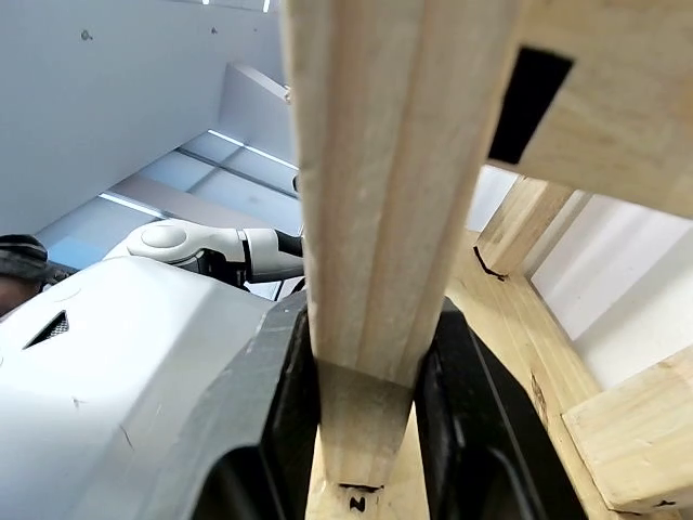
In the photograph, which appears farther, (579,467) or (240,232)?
(240,232)

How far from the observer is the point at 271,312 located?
0.074 m

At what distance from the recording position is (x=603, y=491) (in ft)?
0.473

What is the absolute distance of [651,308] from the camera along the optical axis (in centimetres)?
15.3

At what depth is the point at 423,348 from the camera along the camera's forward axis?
0.207ft

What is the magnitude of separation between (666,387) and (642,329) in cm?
3.0

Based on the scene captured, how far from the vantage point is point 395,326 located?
6.0 centimetres

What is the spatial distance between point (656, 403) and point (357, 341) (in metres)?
0.149

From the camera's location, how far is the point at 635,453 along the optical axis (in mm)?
137

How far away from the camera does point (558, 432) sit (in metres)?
0.175

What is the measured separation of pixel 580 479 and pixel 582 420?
0.028m

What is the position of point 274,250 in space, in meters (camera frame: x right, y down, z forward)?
(-0.105, -0.032, 0.406)

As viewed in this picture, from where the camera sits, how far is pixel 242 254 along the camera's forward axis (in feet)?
1.265

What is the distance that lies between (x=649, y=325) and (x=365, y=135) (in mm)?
174

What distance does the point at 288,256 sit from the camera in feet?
1.371

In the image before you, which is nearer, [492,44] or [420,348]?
[492,44]

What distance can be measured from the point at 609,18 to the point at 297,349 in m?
0.065

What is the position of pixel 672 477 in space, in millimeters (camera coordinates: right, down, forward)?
(118, 76, 120)

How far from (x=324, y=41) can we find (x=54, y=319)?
0.284 m

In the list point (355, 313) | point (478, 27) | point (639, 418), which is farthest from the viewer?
point (639, 418)

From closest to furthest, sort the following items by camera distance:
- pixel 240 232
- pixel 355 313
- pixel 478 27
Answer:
pixel 478 27 < pixel 355 313 < pixel 240 232

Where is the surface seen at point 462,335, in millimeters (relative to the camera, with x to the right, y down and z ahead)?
(21, 12, 67)

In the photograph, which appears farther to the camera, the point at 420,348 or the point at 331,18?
the point at 420,348
